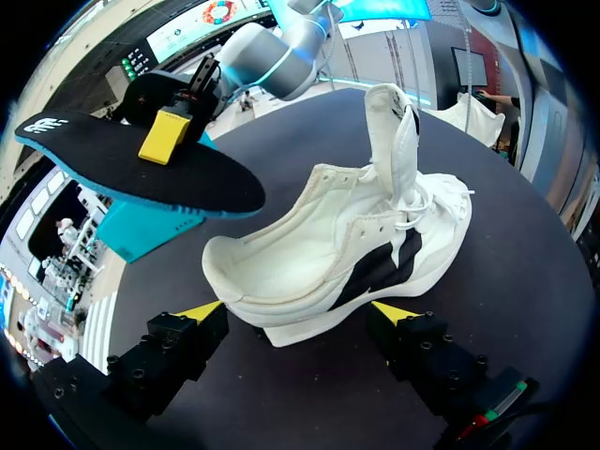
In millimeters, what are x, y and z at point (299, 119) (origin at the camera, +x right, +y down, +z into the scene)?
(5, -374, 600)

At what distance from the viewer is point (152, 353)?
0.147 ft

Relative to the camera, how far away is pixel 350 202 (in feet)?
0.578

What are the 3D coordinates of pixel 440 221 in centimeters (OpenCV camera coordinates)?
(12.6, -0.7, 14.4)

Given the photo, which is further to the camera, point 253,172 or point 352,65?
point 352,65

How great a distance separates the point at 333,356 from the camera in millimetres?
160

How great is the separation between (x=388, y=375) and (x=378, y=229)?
0.136 m

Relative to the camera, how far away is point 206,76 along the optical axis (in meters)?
0.127

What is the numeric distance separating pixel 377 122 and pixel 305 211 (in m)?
0.095

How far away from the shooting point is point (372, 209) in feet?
0.574

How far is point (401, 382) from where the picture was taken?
0.120 m

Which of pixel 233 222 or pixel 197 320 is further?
pixel 233 222

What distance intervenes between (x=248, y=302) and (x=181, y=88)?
20.8 centimetres

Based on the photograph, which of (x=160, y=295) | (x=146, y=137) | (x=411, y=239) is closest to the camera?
(x=146, y=137)

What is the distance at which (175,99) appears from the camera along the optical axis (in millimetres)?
124

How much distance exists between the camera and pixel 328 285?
123 mm

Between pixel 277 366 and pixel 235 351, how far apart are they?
0.056m

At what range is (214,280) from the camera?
119 mm

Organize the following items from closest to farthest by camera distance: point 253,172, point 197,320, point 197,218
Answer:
point 197,320
point 197,218
point 253,172

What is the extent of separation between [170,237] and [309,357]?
1.254 feet

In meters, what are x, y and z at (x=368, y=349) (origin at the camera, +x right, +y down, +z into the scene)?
(0.067, 0.113, 0.154)

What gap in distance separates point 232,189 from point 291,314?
9.3 cm

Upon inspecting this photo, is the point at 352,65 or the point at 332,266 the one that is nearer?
the point at 332,266
